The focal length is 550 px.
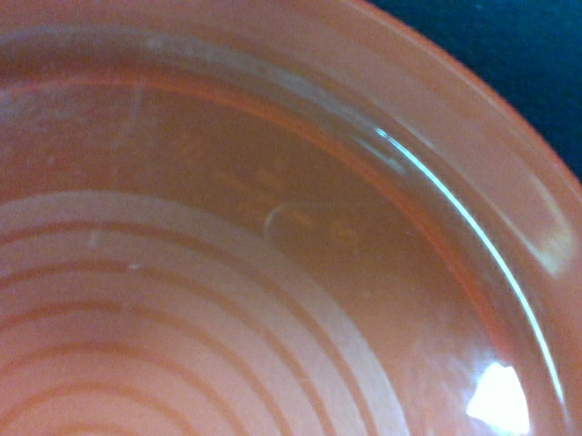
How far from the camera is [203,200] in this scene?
97mm

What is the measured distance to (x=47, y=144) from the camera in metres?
0.098

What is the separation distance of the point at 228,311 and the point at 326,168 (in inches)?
1.19

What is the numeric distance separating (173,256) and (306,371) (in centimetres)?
3.1

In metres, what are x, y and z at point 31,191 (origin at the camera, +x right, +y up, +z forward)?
(-0.046, 0.005, 0.098)

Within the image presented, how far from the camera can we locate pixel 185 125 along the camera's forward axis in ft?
0.319

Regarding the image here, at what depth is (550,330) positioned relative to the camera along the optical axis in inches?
3.48

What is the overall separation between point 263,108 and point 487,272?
47 millimetres

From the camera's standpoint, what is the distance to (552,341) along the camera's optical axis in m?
0.089

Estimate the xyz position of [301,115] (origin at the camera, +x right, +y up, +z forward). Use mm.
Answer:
(2, 18, 95)

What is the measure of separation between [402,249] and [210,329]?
0.036 meters

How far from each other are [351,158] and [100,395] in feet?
0.195

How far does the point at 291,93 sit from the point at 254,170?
15 mm

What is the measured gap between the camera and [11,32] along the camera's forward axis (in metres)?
0.097

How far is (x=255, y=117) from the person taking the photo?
9.7 cm

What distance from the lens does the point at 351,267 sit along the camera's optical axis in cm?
9.6

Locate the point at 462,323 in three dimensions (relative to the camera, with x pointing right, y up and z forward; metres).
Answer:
(0.029, -0.018, 0.095)

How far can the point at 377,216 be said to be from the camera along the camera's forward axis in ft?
0.315
